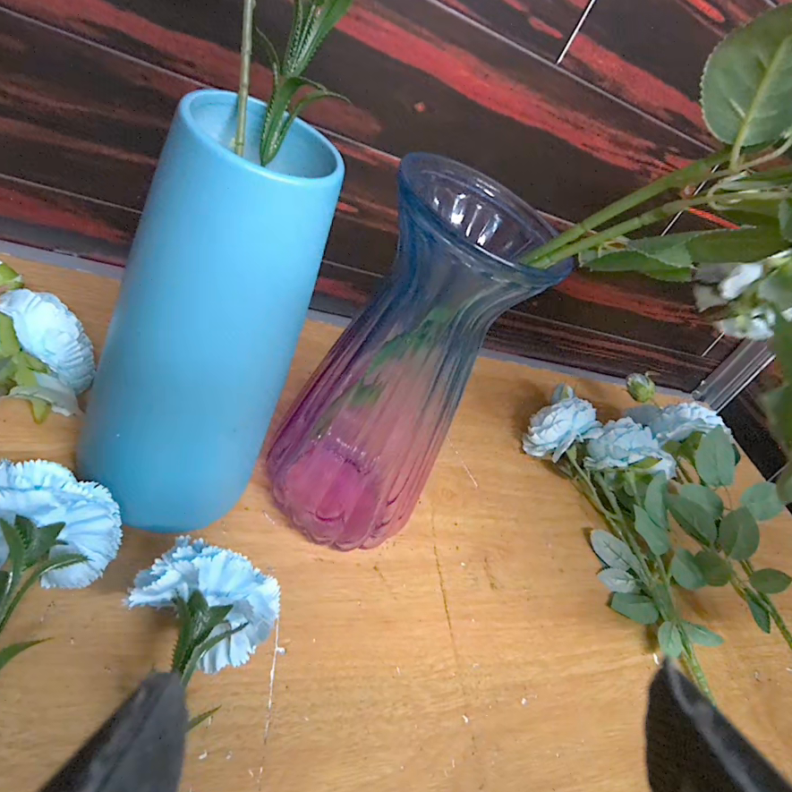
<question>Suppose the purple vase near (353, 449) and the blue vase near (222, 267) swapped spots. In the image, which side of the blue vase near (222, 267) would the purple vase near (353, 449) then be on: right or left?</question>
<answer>left</answer>
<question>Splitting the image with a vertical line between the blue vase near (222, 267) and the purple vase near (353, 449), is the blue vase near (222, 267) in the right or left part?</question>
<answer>left</answer>
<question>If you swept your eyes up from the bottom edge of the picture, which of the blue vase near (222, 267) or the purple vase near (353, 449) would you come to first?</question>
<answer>the purple vase</answer>
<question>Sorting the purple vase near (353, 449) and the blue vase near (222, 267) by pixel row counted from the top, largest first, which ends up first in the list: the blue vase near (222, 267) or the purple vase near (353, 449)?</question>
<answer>the purple vase</answer>
